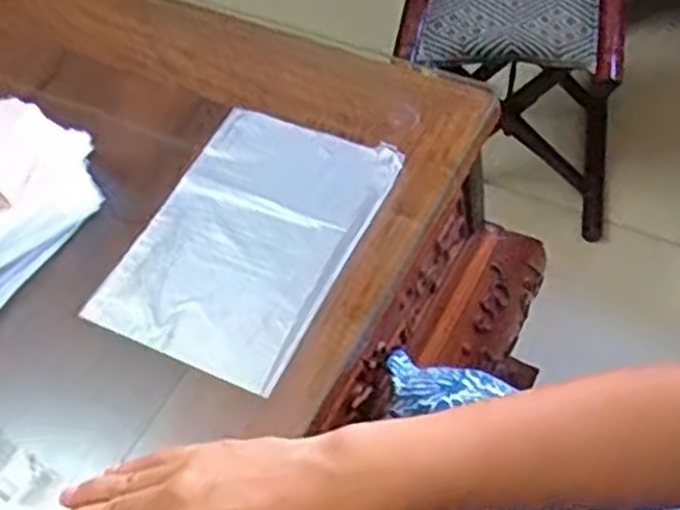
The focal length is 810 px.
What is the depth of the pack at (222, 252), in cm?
56.4
